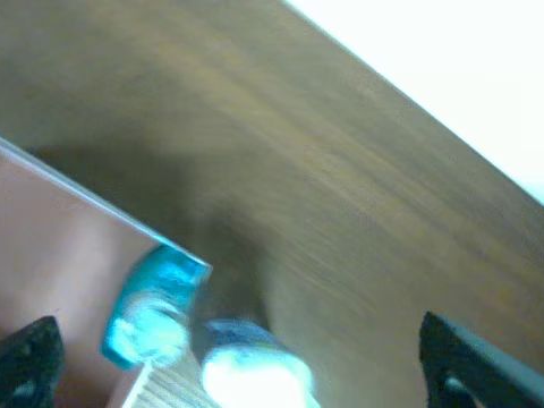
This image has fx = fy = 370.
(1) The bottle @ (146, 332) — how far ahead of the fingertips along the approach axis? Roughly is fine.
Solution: The gripper's remaining advance to be level with the bottle @ (146, 332) is 4 inches.
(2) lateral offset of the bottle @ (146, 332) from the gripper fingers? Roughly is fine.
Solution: With respect to the gripper tips, the lateral displacement of the bottle @ (146, 332) is 2 inches left.
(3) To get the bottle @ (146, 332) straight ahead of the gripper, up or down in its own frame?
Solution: For pointing at the bottle @ (146, 332), the required vertical shift in the gripper frame is down.
